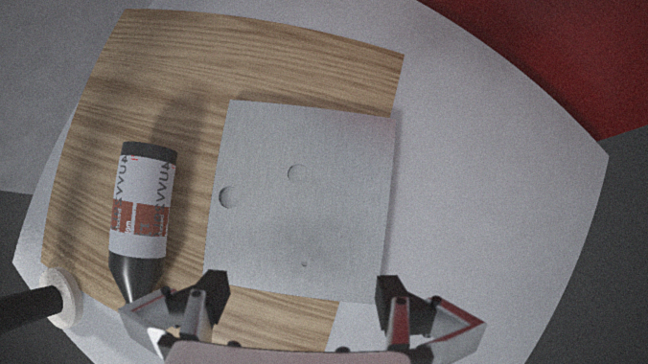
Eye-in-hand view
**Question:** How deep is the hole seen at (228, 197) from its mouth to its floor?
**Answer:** 1.0 cm

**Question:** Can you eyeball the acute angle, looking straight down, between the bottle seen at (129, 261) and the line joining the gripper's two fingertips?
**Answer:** 85°

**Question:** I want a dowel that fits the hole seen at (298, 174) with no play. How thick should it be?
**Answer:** 2.2 cm

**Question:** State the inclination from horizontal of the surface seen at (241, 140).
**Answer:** 0°

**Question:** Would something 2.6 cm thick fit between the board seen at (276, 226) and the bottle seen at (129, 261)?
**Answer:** yes

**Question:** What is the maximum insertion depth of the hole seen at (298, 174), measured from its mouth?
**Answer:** 0.8 cm

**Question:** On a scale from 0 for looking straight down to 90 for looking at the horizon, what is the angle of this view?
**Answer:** 7°

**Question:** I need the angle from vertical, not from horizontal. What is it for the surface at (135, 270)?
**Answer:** 57°

